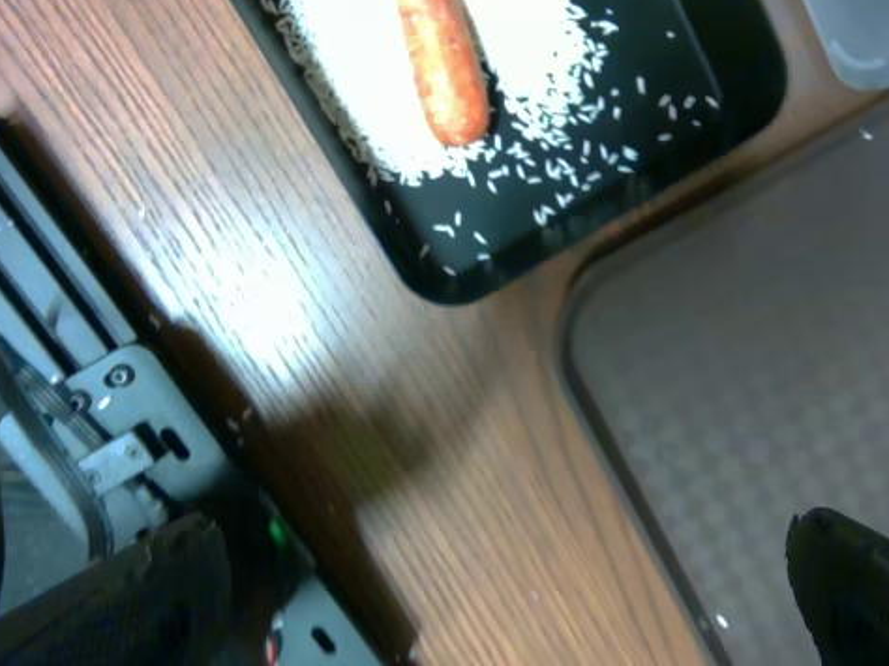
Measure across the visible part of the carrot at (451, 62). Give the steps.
True span: about 2.7 cm
Edge pixels: (413, 72), (477, 56)
Apparent span = sqrt((477 - 413)^2 + (72 - 56)^2) = 66 px
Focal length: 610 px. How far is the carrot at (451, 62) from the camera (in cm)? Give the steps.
Distance = focal length * true span / apparent span = 610 * 2.7 / 66 = 25.0 cm
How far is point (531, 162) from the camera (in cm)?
28.0
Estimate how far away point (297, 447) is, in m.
0.287
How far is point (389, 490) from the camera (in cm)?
29.7
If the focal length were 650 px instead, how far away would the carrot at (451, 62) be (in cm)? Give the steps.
Distance = focal length * true span / apparent span = 650 * 2.7 / 66 = 26.6 cm
